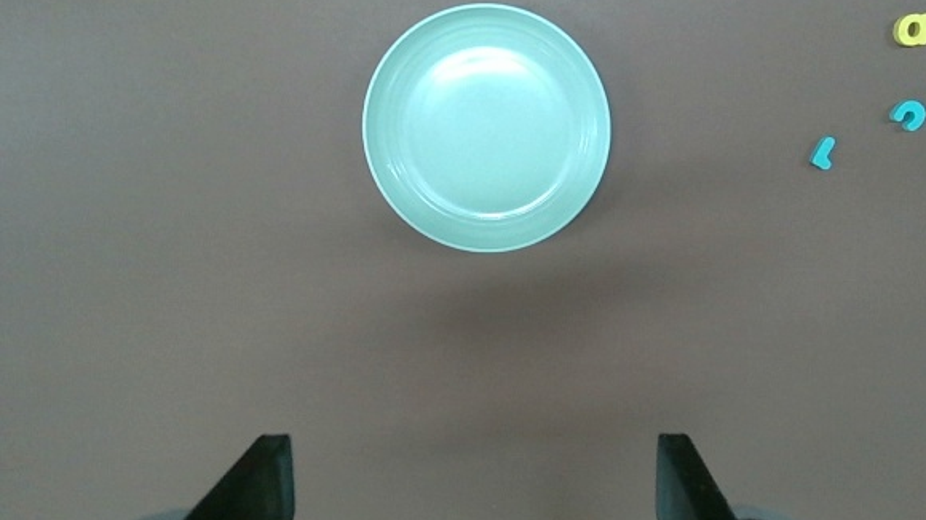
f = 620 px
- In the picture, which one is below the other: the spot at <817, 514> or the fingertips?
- The spot at <817, 514>.
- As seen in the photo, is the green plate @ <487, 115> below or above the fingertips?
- Above.
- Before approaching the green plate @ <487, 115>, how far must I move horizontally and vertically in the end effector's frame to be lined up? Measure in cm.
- Left 1.3cm, then up 11.2cm.
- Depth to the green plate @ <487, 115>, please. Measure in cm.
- 50.4cm.
